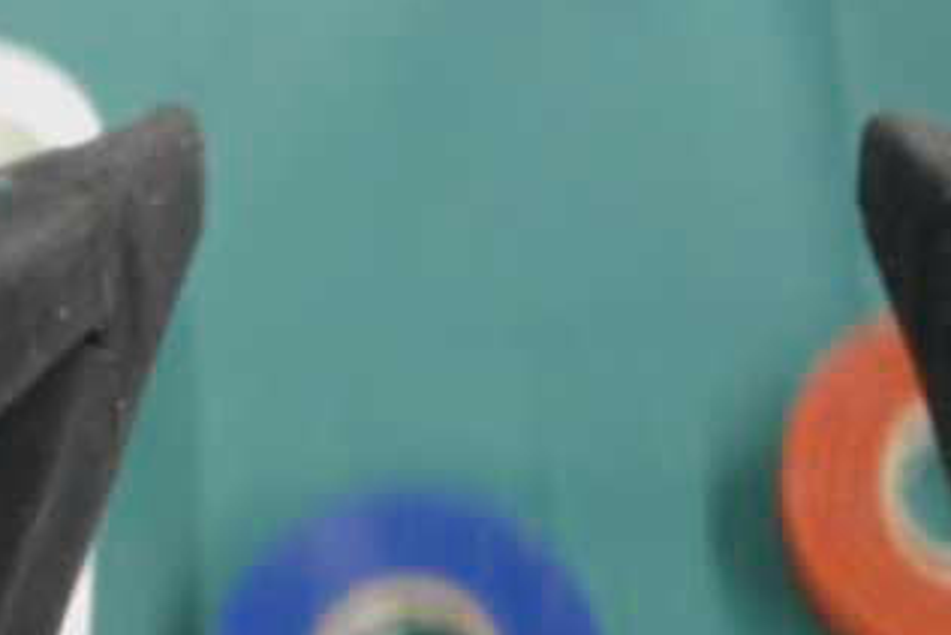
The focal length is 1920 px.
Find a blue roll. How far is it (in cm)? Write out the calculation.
Location: (392, 564)
Endpoints: (221, 607), (588, 607)
Span in pixels = 588 − 221 = 367 px
True span ≈ 7.1 cm
Distance = focal length × true span / span in pixels = 1920 × 7.1 / 367 = 37.1 cm
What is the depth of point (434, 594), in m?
0.370
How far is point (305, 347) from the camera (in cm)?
41.4
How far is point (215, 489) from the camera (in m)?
0.399
